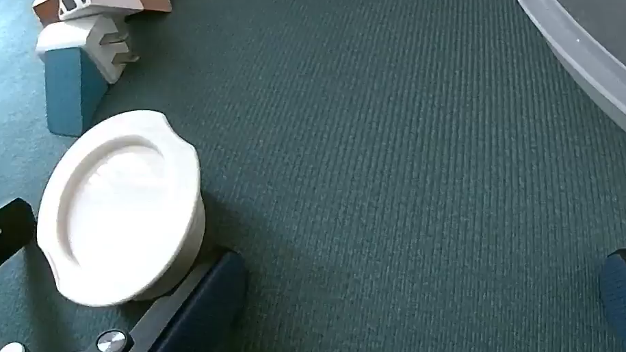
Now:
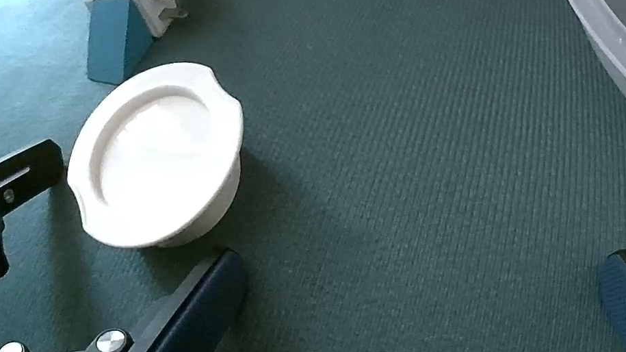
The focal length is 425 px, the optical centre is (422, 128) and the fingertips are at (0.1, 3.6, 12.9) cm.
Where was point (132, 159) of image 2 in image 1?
[97, 214]
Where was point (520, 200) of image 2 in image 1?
[490, 215]
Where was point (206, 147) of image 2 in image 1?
[166, 196]
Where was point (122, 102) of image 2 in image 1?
[82, 156]
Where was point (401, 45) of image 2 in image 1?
[354, 67]
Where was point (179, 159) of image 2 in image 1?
[141, 210]
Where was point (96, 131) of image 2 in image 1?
[60, 188]
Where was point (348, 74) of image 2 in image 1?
[302, 104]
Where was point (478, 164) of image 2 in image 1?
[443, 183]
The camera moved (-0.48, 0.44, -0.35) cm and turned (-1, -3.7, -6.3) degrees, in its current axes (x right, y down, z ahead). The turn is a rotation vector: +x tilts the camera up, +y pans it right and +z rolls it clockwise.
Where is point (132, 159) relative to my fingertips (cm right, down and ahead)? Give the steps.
Same point in image 1: (97, 214)
Lens distortion: too large to triangulate
Estimated depth ≈ 11.0 cm
Right of the camera ≈ -9.1 cm
Down from the camera ≈ 1.0 cm
From the fingertips = (right, down, depth) − fingertips = (-9.1, 1.0, 11.0) − (0.1, 3.6, 12.9) = (-9.2, -2.6, -1.9) cm
Between the fingers? no
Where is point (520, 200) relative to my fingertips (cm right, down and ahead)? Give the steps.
Same point in image 1: (490, 215)
Lens distortion: small
Corrected for the turn = (490, 215) rotated by (1, 3.7, 6.3) degrees = (508, 217)
Parallax in y = 217 − 200 = 17 px
Pixels from centre = 217 − 128 = 89 px
Depth = (focal length × move down − pixels from centre × move ahead) / parallax = (425 × 0.44 − 89 × (-0.35)) / 17 = (187 − (-31.15)) / 17 = 218.15 / 17 = 12.8 cm
Right of the camera = (x − centre x) × depth / focal length = (520 − 422) × 12.8 / 425 = 3.0 cm
Down from the camera = (y − centre y) × depth / focal length = (200 − 128) × 12.8 / 425 = 2.2 cm
From the fingertips = (right, down, depth) − fingertips = (3.0, 2.2, 12.8) − (0.1, 3.6, 12.9) = (2.9, -1.4, -0.1) cm
Between the fingers? maybe
